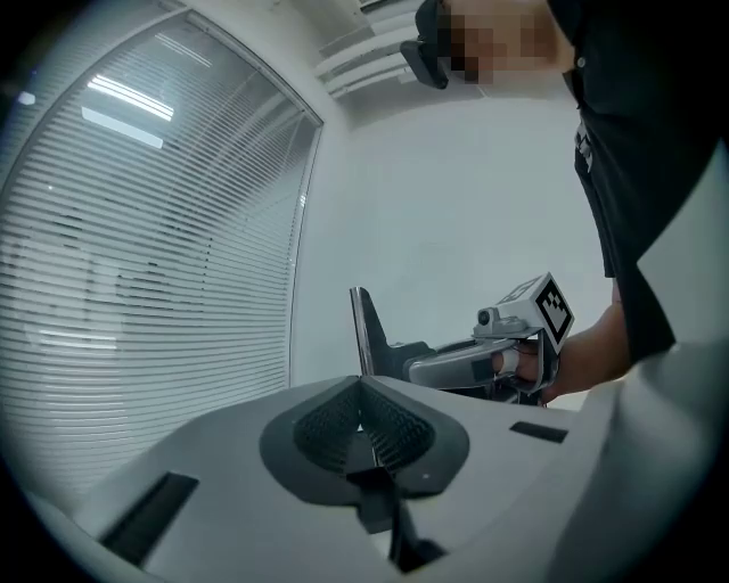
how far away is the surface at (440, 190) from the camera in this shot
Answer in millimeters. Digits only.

781

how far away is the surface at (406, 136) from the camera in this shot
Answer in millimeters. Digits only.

920

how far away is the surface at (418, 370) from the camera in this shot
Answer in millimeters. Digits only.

139

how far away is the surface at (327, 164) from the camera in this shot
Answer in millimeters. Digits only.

918

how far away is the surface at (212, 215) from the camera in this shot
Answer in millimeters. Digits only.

440

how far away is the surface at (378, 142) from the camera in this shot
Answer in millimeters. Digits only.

1002

